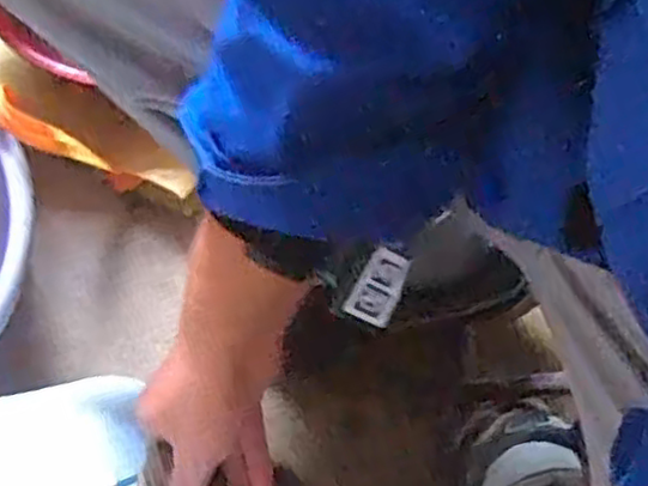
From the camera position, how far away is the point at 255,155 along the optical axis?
36.7cm

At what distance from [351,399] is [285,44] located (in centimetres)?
52.3

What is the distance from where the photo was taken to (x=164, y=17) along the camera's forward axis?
44.9 centimetres

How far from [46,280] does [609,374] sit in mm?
585

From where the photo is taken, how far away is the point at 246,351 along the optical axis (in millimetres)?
436

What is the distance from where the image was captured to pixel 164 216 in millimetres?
829

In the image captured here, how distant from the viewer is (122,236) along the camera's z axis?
2.692 ft

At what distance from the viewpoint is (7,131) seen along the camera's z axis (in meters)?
0.684

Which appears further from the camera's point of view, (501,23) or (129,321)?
(129,321)

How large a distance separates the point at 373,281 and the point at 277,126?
0.101 meters

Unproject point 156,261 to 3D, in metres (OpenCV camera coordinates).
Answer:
(-0.176, 0.019, 0.824)

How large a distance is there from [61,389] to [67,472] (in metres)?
0.118

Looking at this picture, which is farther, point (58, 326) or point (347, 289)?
point (58, 326)

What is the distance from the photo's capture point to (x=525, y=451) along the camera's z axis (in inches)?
26.67

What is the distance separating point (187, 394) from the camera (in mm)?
433

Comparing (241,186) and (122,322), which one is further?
(122,322)

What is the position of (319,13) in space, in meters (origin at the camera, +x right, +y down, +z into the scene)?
(-0.003, -0.092, 0.337)

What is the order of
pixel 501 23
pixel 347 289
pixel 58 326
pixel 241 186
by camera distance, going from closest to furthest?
pixel 501 23 < pixel 241 186 < pixel 347 289 < pixel 58 326

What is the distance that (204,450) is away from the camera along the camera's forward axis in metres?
0.451

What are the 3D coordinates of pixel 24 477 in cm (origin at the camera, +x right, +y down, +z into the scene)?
(-18.8, 14.7, 47.2)

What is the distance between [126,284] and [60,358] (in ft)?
0.340

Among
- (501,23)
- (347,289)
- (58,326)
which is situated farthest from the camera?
(58,326)

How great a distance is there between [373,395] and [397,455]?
0.215 feet
